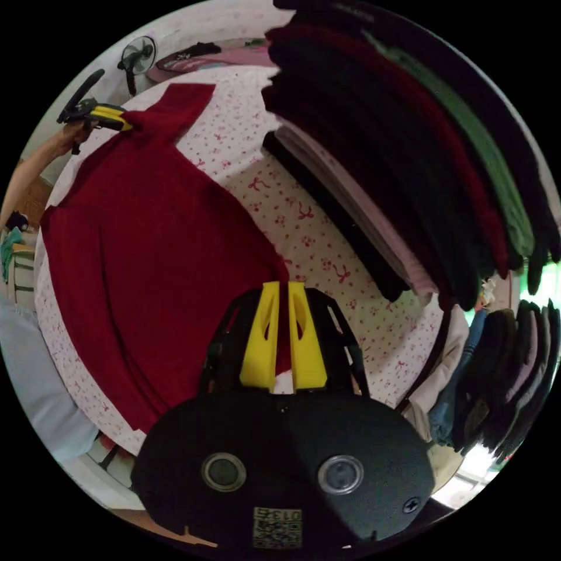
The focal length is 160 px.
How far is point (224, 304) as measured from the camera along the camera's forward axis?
203 mm

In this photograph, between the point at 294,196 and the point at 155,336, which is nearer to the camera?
the point at 155,336

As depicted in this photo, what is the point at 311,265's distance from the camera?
247 millimetres

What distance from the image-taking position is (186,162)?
8.05 inches

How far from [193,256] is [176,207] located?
3.40 inches

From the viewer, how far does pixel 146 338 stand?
0.18m

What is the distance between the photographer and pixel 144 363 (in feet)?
0.56

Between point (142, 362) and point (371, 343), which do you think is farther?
point (371, 343)

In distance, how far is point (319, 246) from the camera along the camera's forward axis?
252 mm

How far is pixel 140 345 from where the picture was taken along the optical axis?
0.567ft

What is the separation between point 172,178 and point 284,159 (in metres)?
0.19

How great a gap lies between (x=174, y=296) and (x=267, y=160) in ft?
0.90

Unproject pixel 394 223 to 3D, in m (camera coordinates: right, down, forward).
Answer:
(0.129, -0.070, 0.154)

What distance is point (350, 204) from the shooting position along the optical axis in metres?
0.20

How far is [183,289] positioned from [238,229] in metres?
0.11

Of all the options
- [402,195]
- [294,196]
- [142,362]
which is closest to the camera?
[402,195]

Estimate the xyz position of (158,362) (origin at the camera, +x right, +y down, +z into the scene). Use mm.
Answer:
(-173, 109, 177)

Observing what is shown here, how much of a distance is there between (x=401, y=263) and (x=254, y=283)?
0.666 ft

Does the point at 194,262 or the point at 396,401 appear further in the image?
the point at 396,401

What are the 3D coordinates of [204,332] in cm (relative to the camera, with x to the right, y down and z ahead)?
(-10.0, 6.1, 19.5)

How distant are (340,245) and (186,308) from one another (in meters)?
0.25

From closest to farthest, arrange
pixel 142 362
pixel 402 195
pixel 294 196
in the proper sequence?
pixel 402 195 < pixel 142 362 < pixel 294 196

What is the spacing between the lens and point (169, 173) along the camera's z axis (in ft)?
0.65
